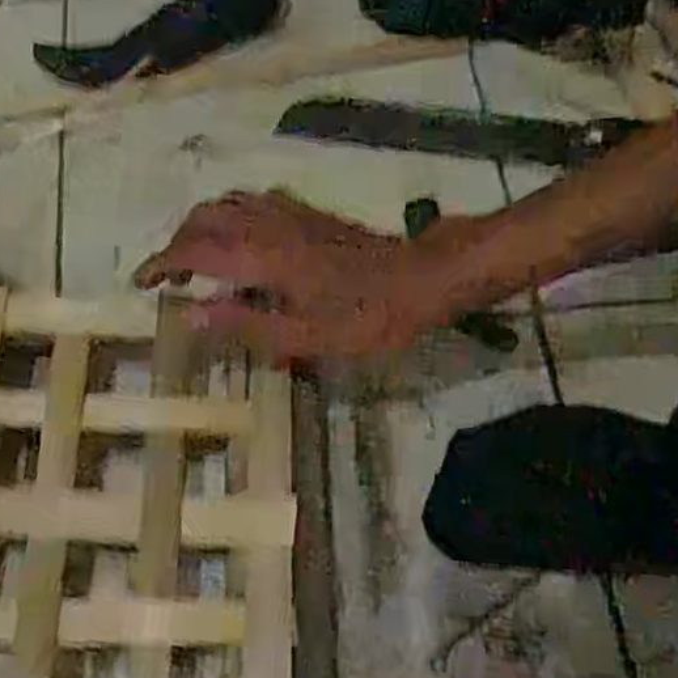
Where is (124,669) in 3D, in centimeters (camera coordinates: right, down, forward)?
(-10.1, 15.3, 44.2)

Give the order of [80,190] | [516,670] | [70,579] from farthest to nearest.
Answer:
[80,190] → [516,670] → [70,579]

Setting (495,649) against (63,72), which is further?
(63,72)

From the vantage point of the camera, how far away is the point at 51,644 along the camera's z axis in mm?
439

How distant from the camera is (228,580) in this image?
1.515 ft

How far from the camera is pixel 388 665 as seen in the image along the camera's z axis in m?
0.503

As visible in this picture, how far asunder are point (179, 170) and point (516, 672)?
1.198ft

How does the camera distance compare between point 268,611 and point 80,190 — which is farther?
point 80,190

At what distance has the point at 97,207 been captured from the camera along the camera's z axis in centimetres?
61.6

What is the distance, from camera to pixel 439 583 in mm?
521

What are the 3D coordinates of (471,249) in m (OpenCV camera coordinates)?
(0.068, -0.047, 0.485)

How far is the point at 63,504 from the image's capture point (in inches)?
18.33

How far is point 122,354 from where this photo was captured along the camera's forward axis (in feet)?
1.660

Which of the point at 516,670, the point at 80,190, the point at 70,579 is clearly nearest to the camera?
the point at 70,579

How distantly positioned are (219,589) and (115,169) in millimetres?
298

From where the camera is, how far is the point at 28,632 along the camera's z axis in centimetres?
43.9

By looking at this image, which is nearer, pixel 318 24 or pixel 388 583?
pixel 388 583

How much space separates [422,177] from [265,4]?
0.559 feet

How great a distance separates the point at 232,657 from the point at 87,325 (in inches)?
7.47

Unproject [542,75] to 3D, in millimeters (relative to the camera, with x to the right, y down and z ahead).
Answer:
(146, -191, 670)

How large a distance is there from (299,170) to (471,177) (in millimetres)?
117

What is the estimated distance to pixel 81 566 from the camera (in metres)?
0.454

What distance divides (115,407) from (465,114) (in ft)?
1.025
